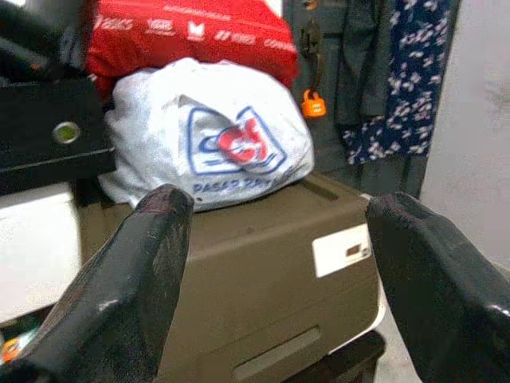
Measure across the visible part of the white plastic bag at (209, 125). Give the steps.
Physical size ~ 22.4 cm
Endpoints: (203, 209), (214, 64)
Size in pixels = sqrt((214 - 203)**2 + (209 - 64)**2) = 145 px
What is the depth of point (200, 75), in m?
0.459
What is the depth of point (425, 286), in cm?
7.0
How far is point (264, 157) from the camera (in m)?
0.453
